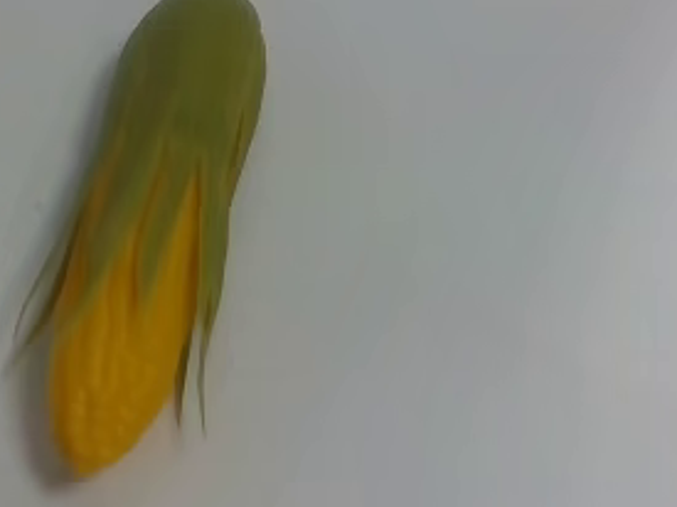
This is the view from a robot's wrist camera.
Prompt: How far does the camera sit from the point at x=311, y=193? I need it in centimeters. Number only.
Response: 49.3

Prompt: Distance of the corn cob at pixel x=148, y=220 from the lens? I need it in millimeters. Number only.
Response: 419

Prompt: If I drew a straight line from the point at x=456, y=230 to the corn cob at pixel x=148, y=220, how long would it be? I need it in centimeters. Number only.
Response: 11.5

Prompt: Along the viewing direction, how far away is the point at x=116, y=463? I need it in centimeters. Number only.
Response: 42.3

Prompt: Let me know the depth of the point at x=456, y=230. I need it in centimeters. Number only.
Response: 48.8

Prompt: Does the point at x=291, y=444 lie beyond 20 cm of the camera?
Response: Yes

